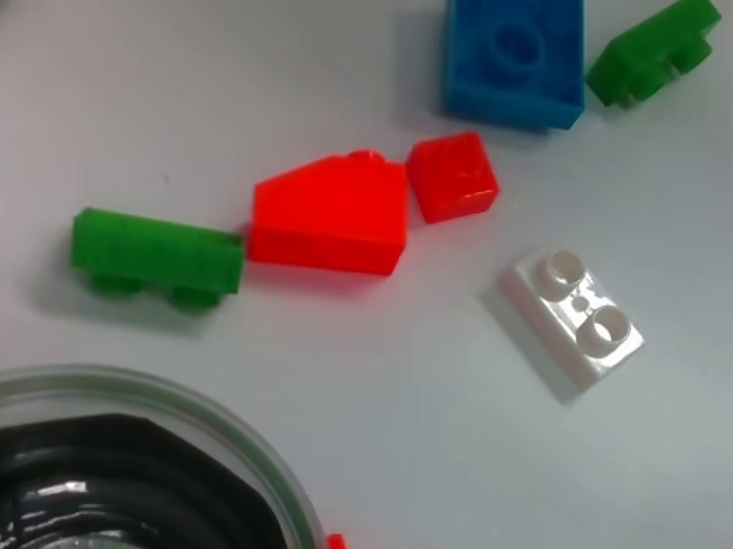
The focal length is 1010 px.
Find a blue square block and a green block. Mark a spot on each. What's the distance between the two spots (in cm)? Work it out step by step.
Blue square block: at (515, 50), depth ≈ 23.7 cm
Green block: at (126, 251), depth ≈ 19.4 cm
Gap in the image plane ≈ 9.4 cm
Depth gap = 23.7 − 19.4 = 4.3 cm
Straight-line distance = √(gap in the image plane² + depth gap²) = √(9.4² + 4.3²) = 10.3 cm
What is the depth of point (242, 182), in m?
0.22
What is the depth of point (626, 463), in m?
0.22
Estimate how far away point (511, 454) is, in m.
0.22
